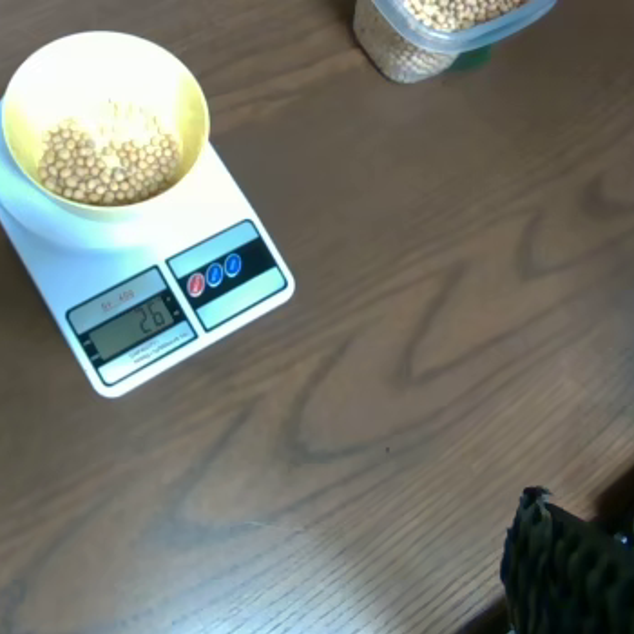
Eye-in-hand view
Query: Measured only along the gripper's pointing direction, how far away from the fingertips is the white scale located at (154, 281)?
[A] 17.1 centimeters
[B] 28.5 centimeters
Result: B
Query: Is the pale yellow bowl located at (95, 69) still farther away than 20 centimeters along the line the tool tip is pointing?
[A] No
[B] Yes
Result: B
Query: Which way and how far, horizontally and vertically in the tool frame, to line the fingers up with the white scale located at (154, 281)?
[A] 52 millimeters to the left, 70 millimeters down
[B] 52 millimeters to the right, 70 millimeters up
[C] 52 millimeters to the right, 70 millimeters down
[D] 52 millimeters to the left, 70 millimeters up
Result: A
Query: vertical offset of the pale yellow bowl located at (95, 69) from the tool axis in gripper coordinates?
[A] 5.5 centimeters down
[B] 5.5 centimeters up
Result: B
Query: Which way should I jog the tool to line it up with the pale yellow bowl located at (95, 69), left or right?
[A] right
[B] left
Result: B
